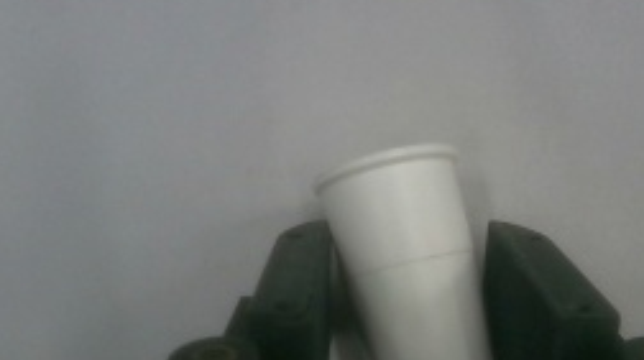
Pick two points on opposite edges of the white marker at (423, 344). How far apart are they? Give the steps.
True size ≈ 1.7 cm
Edge pixels: (370, 355), (483, 332)
Apparent size = √((483 − 370)² + (355 − 332)²) = 115 px
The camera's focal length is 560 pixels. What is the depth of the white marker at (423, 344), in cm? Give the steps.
Distance = focal length × true size / apparent size = 560 × 1.7 / 115 = 8.3 cm
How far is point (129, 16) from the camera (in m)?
0.123
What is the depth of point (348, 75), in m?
0.121
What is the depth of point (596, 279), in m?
0.115
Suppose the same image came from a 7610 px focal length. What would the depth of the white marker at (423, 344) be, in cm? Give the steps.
Distance = focal length × true size / apparent size = 7610 × 1.7 / 115 = 112.5 cm
